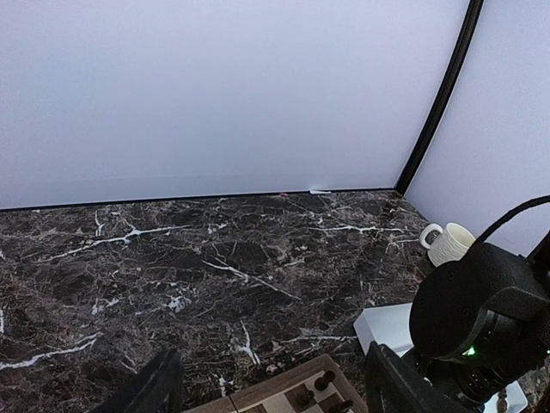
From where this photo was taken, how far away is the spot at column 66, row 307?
32.8cm.
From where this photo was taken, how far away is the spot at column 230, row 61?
48.5cm.
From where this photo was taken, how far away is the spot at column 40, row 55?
33.2cm.
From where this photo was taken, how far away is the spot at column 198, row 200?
59.8cm.
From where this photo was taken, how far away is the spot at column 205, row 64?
47.0cm.
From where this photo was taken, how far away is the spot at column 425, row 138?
81.2cm.
